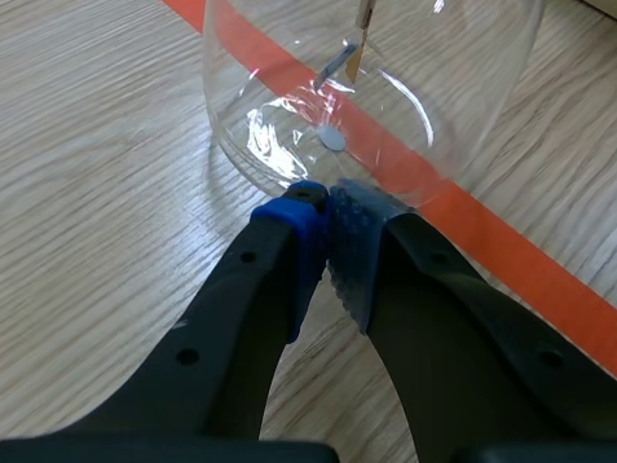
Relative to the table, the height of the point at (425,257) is 2.5 inches.
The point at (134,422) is 3.2 inches above the table.
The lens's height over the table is 5.7 inches.
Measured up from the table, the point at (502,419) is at 2.9 inches.
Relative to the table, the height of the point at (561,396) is 3.3 inches.
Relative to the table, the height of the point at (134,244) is 0.0 inches.
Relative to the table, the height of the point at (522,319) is 2.9 inches.
